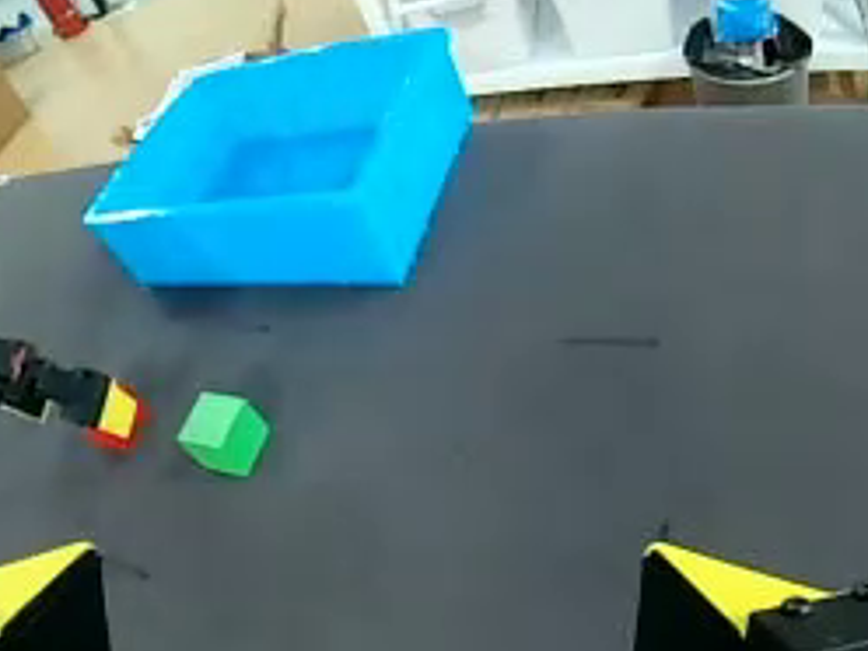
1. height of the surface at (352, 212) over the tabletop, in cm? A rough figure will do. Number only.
6
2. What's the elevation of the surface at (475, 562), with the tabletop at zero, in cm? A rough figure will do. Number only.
0
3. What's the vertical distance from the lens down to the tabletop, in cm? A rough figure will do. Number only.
28
